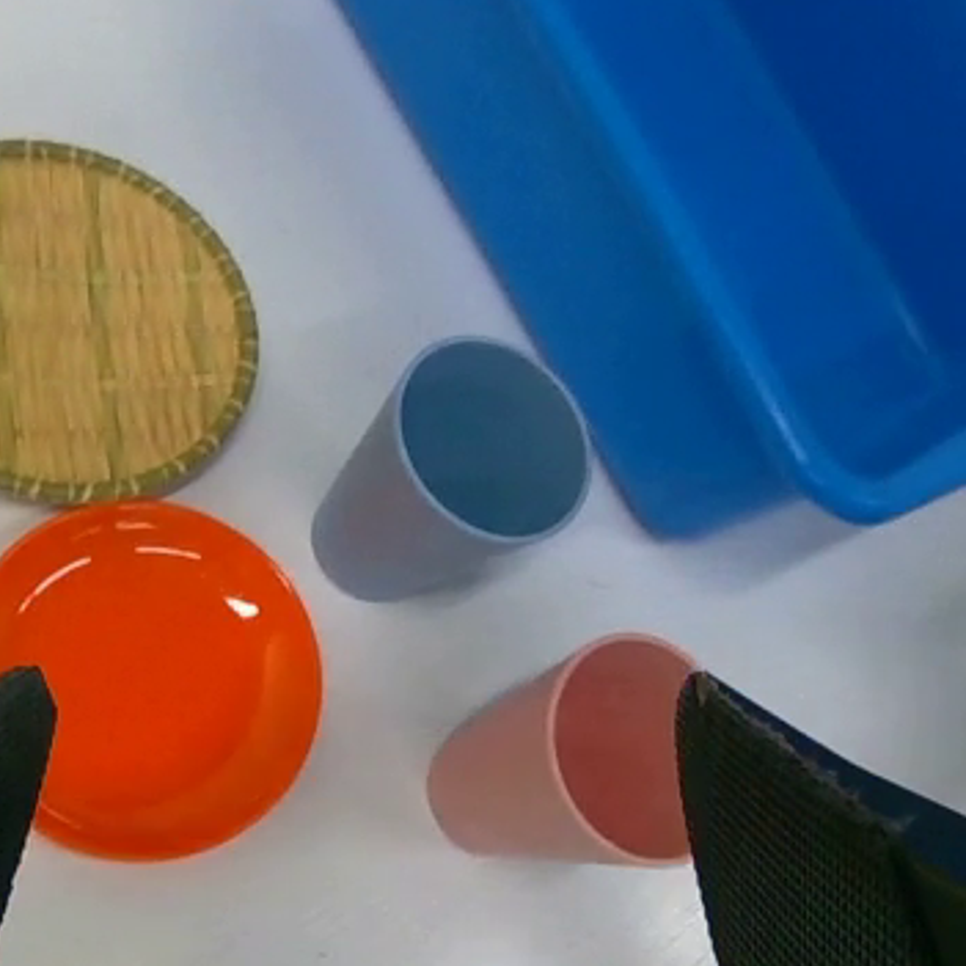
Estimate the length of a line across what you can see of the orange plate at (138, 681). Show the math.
True size ≈ 14.9 cm
Opposite edges: (55, 519), (240, 832)
Size in pixels = √((240 − 55)² + (832 − 519)²) = 364 px
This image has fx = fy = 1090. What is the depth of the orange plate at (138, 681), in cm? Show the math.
Distance from the camera = focal length × true size ÷ size in pixels = 1090 × 14.9 ÷ 364 = 44.6 cm
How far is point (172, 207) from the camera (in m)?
0.513
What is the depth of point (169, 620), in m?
0.462
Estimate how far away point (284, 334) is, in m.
0.540
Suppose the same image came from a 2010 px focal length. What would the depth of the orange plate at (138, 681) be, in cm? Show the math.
Distance from the camera = focal length × true size ÷ size in pixels = 2010 × 14.9 ÷ 364 = 82.3 cm
